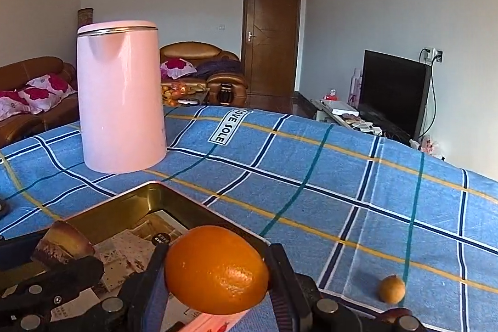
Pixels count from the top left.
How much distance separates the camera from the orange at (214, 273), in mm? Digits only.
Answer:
94
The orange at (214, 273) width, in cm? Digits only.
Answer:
3.9
